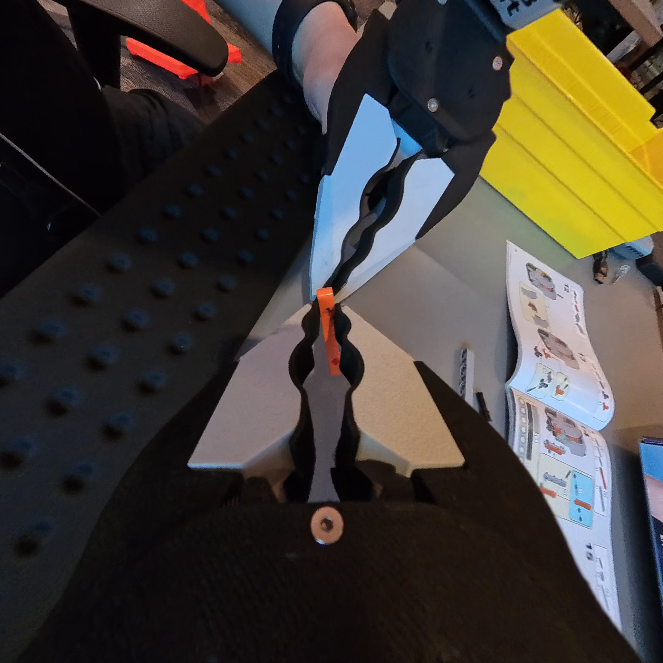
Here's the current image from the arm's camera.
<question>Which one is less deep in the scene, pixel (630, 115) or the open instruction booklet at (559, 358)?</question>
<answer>the open instruction booklet at (559, 358)</answer>
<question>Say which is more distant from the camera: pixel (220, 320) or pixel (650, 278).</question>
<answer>pixel (650, 278)</answer>
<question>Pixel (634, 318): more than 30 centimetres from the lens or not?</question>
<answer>yes</answer>
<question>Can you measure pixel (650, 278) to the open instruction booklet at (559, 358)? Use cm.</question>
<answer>36.0 centimetres</answer>
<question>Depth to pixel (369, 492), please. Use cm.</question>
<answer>17.6 centimetres</answer>
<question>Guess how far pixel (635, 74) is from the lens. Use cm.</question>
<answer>301.0 centimetres</answer>
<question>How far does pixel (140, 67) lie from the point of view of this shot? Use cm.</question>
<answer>100.8 centimetres</answer>
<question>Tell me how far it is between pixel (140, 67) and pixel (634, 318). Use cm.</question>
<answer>158.4 centimetres</answer>
